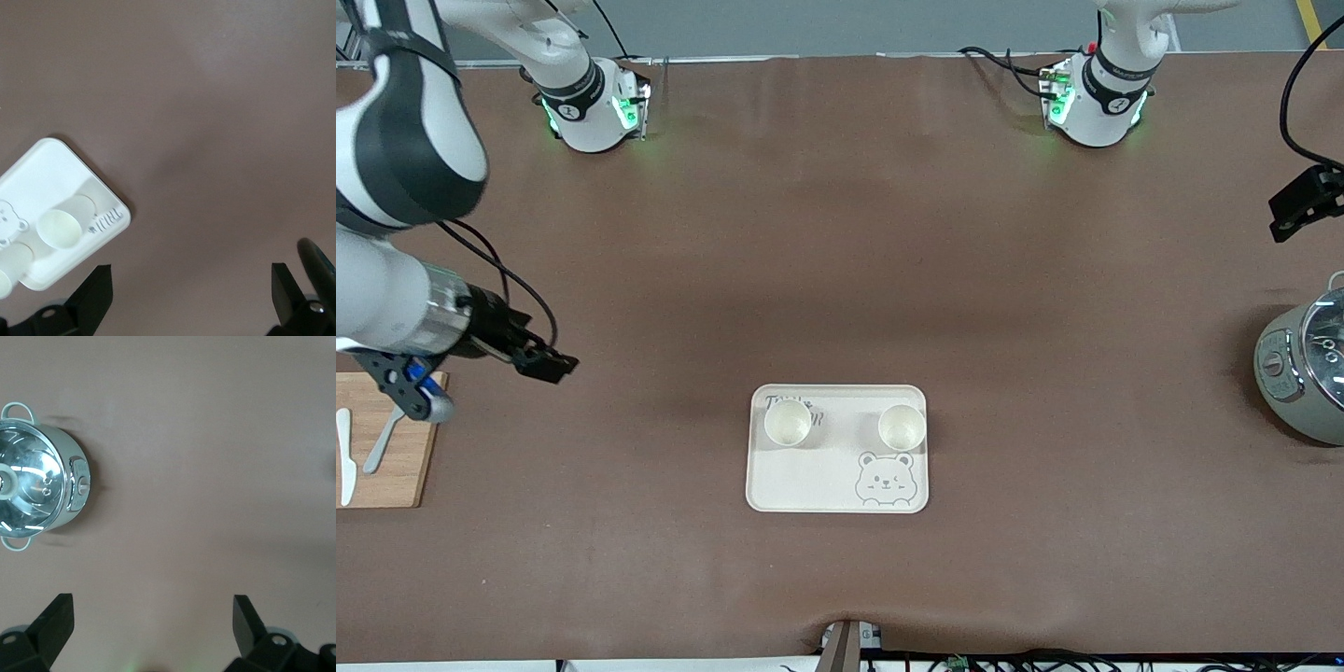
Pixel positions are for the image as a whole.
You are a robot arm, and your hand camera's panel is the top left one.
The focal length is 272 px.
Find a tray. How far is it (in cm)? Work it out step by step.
Pixel: (33, 175)
Endpoints: (2, 174), (83, 259)
Size in the image = sqrt((83 - 2)^2 + (259 - 174)^2) = 117 px
Actual size: about 22.2 cm
Depth = focal length * actual size / size in the image = 272 * 22.2 / 117 = 51.6 cm
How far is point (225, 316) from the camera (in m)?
0.607
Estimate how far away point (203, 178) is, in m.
0.498
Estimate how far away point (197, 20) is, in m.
0.412
